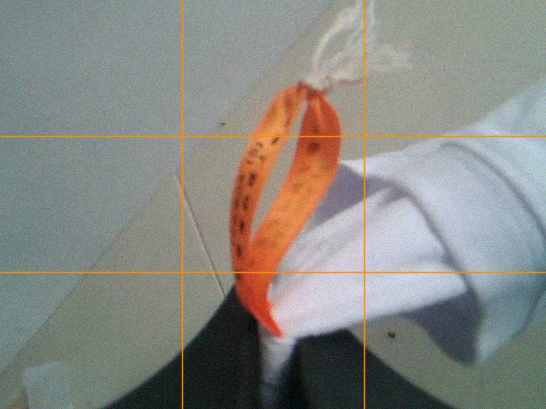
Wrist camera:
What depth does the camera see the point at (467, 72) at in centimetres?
Approx. 42.5cm
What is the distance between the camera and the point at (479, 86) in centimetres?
Approx. 41.5cm
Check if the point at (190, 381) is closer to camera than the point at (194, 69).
Yes
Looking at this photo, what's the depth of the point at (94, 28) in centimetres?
Approx. 46.5cm
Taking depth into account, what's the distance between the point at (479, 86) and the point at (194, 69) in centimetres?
Approx. 33.4cm
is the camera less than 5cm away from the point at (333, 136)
No
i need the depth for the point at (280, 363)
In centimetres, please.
Approx. 8.4cm
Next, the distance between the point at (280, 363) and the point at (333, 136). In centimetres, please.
Approx. 4.9cm
